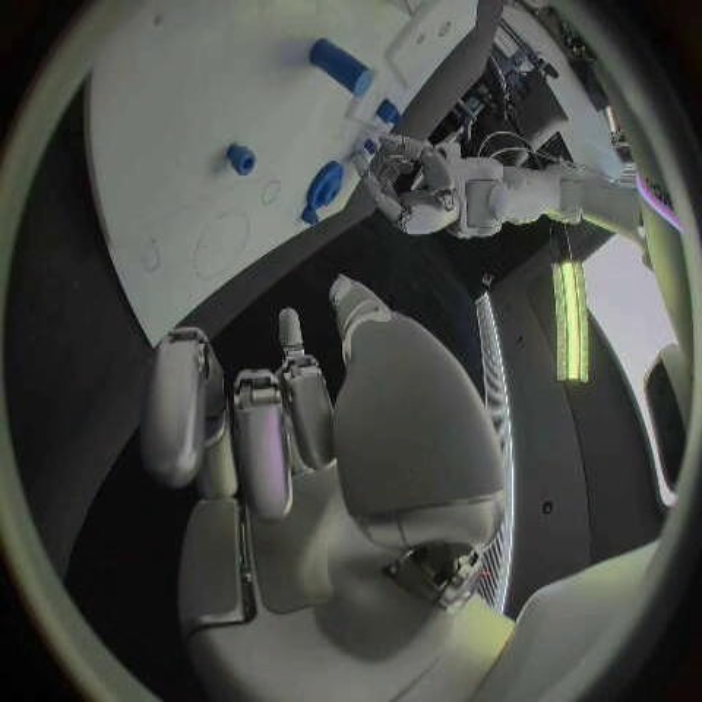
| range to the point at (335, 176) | 219mm. |
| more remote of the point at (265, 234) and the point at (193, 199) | The point at (265, 234). |
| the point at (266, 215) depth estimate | 181mm. |
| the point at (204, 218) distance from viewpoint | 109mm. |
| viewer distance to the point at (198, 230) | 111mm. |
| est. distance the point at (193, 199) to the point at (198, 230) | 24mm. |
